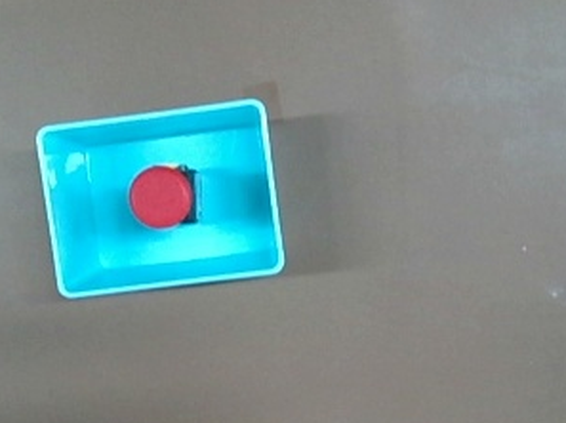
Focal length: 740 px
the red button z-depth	17.7 inches
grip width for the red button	1.6 inches
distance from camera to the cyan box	18.9 inches
